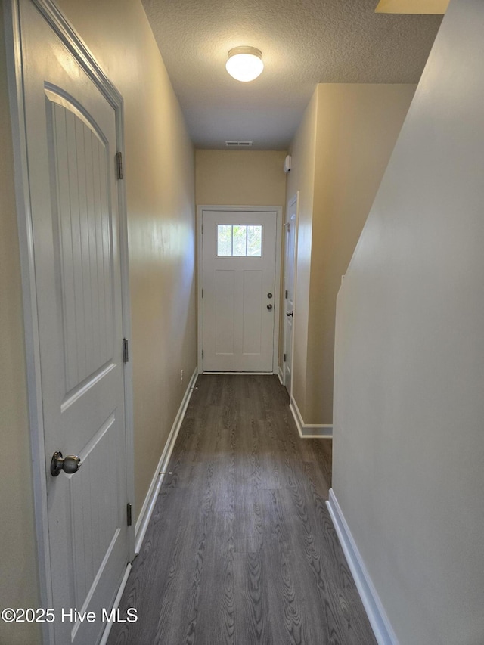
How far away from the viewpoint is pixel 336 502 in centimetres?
209

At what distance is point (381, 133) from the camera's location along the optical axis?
9.59 ft

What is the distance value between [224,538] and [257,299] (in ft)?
10.3

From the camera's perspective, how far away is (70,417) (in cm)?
111

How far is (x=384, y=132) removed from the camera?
2.92 metres

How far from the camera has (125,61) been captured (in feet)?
5.44

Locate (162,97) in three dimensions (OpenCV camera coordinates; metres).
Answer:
(-0.51, -1.44, 2.47)

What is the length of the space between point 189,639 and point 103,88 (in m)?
2.03

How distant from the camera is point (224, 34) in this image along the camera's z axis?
2184 mm

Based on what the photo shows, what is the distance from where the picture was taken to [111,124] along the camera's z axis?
4.83 ft

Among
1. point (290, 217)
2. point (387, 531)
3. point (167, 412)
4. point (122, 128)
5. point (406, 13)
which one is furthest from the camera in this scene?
point (290, 217)

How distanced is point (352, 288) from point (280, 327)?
9.93ft

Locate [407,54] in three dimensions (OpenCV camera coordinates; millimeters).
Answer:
(1050, -1693, 2432)

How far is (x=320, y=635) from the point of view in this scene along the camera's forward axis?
1.46 metres

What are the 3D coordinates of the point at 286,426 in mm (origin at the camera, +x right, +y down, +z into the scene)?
(387, 906, 3361)

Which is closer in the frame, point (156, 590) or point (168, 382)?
point (156, 590)

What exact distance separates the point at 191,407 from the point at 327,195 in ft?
7.43

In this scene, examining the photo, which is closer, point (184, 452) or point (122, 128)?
point (122, 128)

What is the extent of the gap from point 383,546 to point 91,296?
53.3 inches

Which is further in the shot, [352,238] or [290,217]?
[290,217]

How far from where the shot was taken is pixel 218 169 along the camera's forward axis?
452 centimetres

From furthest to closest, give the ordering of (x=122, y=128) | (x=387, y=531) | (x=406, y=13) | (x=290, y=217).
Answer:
(x=290, y=217) > (x=406, y=13) > (x=122, y=128) > (x=387, y=531)

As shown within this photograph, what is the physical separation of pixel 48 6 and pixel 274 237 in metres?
3.84
